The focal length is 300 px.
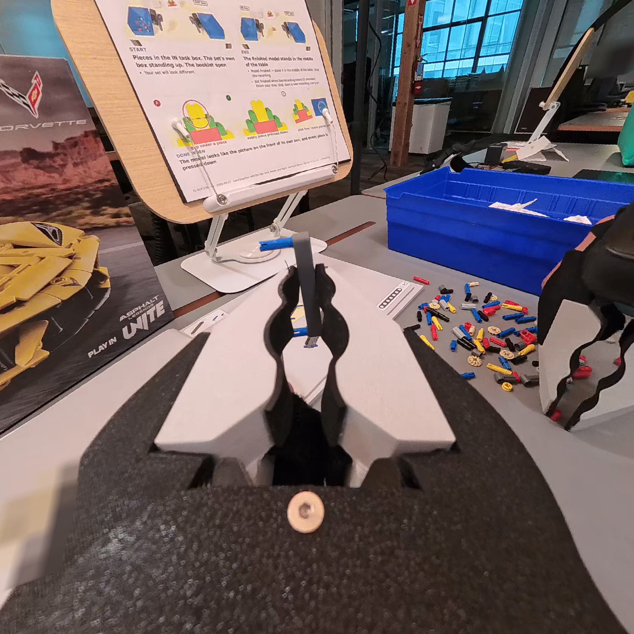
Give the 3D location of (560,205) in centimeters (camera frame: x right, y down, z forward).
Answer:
(38.9, -18.0, 47.6)

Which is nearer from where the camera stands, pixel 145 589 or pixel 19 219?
pixel 145 589

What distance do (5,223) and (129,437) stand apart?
0.897 feet

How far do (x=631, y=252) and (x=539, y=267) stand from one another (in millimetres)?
293

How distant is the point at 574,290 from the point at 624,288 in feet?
0.308

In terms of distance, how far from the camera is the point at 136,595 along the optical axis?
0.138 feet

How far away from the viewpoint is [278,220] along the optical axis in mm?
550

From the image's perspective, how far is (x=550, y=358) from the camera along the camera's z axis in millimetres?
229

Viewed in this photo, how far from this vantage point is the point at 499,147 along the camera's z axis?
1.010m

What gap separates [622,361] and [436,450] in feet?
0.720

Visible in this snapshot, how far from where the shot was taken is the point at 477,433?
0.068m

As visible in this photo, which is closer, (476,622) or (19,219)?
(476,622)

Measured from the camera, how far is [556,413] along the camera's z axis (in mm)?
248

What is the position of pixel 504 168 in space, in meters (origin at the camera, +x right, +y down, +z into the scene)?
(0.606, -0.486, 0.956)

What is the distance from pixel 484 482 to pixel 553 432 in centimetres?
24.5

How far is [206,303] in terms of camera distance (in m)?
0.409

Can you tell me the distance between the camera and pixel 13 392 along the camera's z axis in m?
0.254

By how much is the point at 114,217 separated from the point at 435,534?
1.155ft

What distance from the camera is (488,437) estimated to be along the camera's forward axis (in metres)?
0.068

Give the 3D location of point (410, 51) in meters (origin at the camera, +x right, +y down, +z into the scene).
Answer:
(1.139, -3.258, 3.517)
